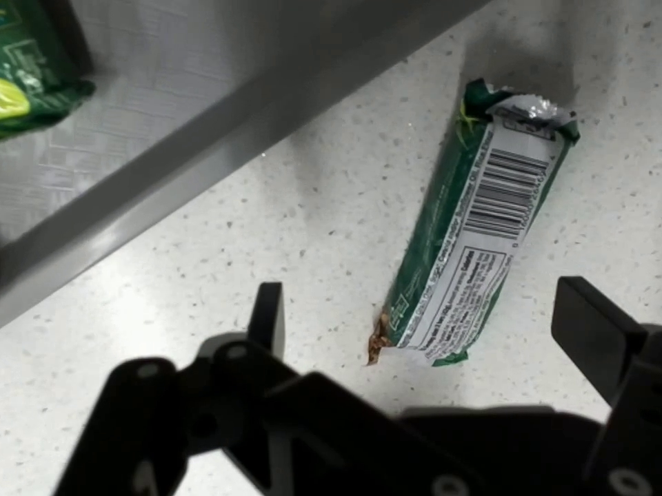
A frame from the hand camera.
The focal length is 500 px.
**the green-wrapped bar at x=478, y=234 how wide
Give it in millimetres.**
40 mm

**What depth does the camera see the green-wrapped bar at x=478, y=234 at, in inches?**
7.5 in

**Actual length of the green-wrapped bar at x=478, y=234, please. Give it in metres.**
0.110 m

